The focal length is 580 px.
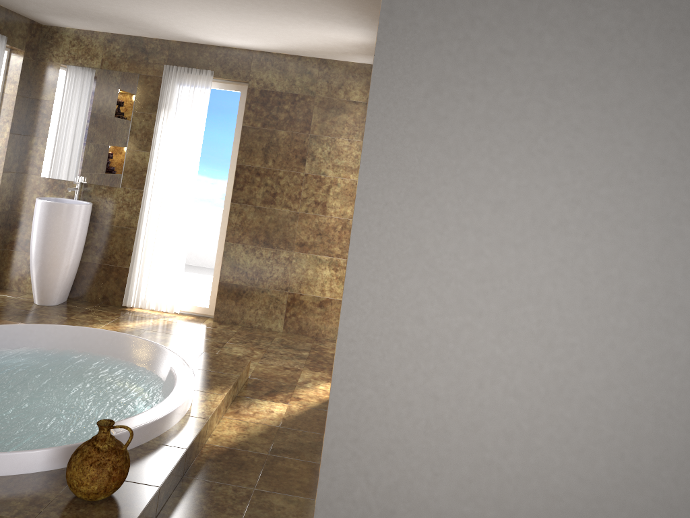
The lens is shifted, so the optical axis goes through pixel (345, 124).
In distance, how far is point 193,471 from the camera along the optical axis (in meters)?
2.73

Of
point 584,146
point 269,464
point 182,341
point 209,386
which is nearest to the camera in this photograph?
point 584,146

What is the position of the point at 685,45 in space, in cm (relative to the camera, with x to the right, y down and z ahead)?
(85, -20, 145)

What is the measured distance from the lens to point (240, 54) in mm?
5451

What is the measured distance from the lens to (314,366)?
14.5ft

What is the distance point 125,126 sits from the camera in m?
5.45

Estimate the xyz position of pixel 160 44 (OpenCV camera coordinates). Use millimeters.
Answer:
(-1742, -756, 5506)

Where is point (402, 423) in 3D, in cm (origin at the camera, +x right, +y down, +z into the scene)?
(14, 72, 141)

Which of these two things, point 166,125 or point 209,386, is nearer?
point 209,386

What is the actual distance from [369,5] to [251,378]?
263cm

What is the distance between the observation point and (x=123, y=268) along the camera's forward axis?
5333 mm

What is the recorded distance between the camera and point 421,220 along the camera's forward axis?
145cm

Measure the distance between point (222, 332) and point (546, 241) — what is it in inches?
162

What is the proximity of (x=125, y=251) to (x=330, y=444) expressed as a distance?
442 cm

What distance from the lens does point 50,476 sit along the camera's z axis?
2.33 metres

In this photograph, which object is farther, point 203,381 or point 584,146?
point 203,381

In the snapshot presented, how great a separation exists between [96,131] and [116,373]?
101 inches

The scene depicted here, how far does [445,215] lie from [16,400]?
2794 mm

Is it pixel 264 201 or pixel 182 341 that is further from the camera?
pixel 264 201

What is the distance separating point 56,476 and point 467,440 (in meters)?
1.85

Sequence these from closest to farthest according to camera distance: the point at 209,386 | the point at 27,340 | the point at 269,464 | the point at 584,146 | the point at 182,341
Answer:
the point at 584,146, the point at 269,464, the point at 209,386, the point at 27,340, the point at 182,341

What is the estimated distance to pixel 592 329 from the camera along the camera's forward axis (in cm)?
140

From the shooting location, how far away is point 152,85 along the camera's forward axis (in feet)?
18.0
